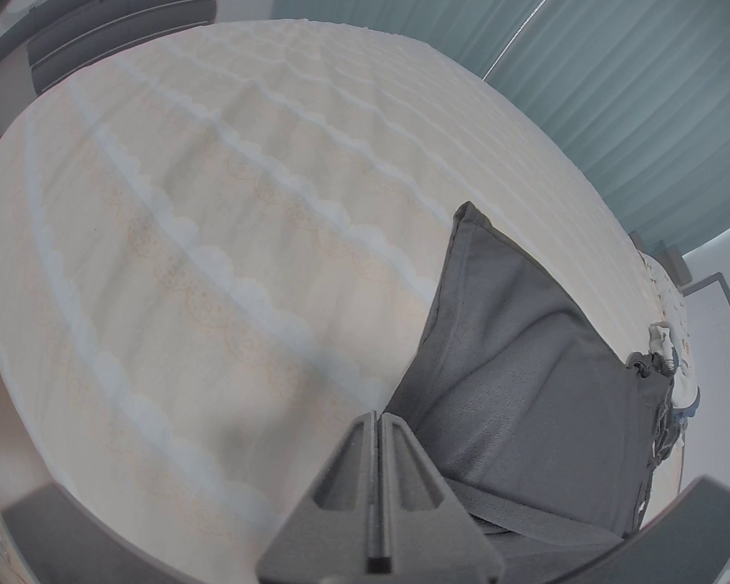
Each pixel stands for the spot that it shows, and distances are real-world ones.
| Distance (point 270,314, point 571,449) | 10.3 in |
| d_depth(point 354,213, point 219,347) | 2.3 in |
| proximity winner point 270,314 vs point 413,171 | point 270,314 |
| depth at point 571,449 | 5.3 in |
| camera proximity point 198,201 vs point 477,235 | point 198,201 |
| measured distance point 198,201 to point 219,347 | 3.6 in |
